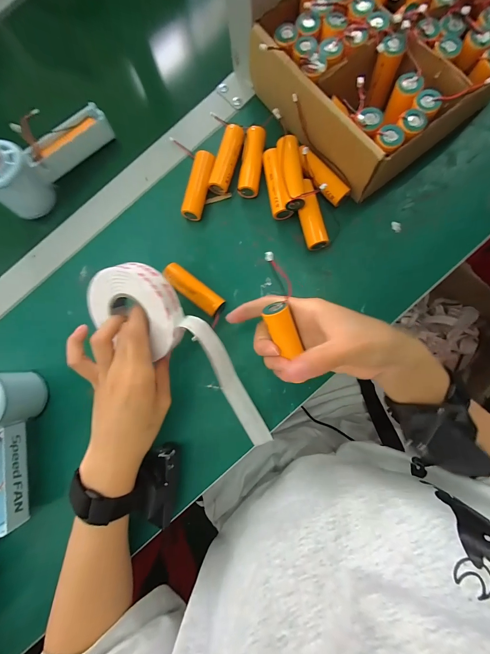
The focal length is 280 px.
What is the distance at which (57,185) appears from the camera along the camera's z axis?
34.6cm

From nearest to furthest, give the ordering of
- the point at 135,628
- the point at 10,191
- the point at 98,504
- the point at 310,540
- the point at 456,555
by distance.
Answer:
the point at 456,555 → the point at 310,540 → the point at 98,504 → the point at 135,628 → the point at 10,191

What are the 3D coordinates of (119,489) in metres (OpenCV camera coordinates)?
(-0.105, 0.135, 0.230)

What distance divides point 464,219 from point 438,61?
142mm

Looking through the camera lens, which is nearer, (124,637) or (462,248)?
(124,637)

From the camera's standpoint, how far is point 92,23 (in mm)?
465

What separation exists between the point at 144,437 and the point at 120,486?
0.142 feet

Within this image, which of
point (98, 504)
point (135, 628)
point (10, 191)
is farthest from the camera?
point (10, 191)

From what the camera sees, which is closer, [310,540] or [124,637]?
[310,540]

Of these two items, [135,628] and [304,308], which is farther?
[135,628]

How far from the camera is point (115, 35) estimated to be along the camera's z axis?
1.617ft

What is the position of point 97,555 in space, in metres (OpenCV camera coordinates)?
(-0.125, 0.193, 0.232)

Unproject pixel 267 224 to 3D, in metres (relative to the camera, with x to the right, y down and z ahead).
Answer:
(0.026, -0.115, 0.313)

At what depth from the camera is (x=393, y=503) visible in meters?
0.20

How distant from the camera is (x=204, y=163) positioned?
30.8 centimetres

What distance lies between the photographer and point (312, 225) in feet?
0.97

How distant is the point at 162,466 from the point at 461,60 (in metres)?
0.46

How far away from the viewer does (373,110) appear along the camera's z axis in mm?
241

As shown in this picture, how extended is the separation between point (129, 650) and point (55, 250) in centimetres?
40.4

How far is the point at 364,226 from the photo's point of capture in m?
0.30

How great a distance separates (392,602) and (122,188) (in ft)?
1.42

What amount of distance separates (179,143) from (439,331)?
28.85 inches

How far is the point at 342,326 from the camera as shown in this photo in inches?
7.84
